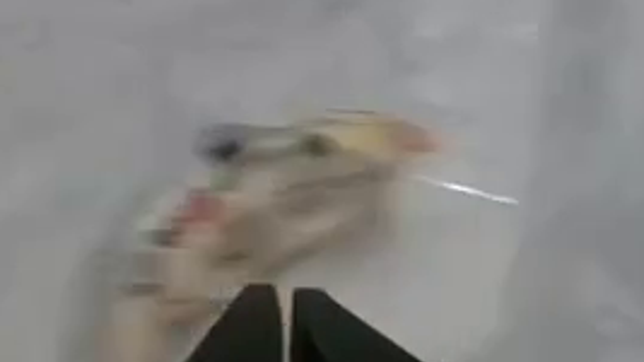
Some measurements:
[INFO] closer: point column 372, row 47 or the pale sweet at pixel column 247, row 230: the pale sweet at pixel column 247, row 230
